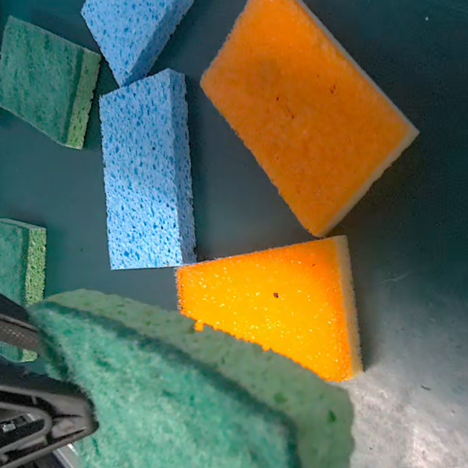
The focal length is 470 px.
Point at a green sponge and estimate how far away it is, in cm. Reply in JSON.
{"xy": [50, 69], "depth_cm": 37.1}
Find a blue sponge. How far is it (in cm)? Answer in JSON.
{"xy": [142, 112], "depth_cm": 32.0}
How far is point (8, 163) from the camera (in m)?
0.456
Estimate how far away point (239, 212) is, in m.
0.294
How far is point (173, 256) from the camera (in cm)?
31.0
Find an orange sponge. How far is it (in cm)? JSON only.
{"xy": [314, 118], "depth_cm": 23.7}
